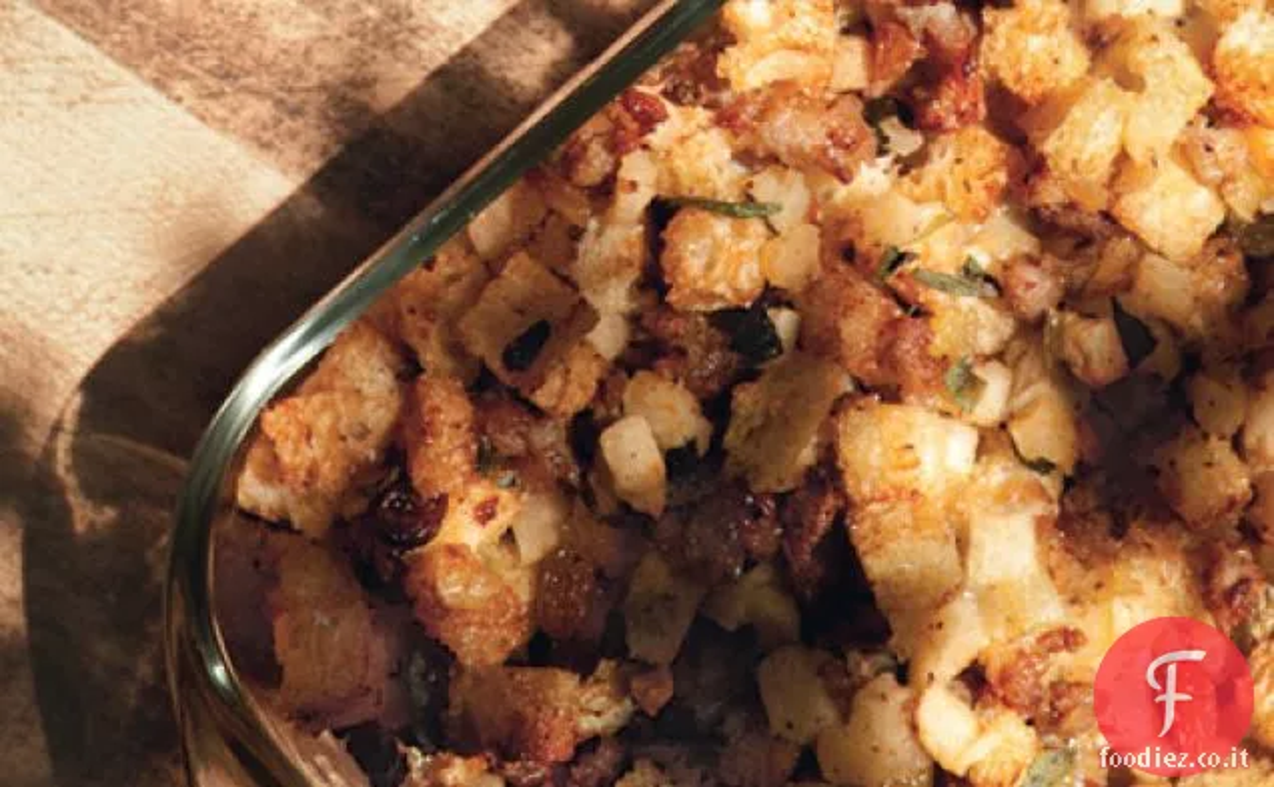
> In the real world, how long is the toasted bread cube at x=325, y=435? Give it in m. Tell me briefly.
The length of the toasted bread cube at x=325, y=435 is about 0.030 meters.
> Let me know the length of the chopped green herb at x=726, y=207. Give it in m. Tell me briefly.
At its longest, the chopped green herb at x=726, y=207 measures roughly 0.017 meters.
